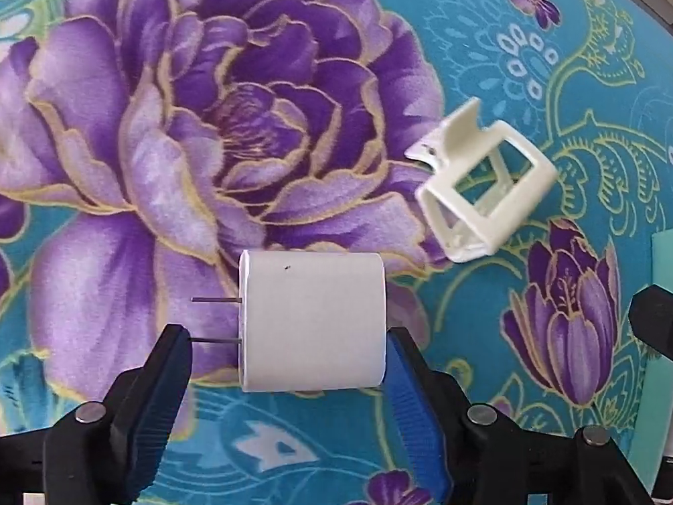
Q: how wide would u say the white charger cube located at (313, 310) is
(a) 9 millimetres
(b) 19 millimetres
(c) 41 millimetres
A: c
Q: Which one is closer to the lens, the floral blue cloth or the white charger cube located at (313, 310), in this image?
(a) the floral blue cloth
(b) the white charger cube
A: b
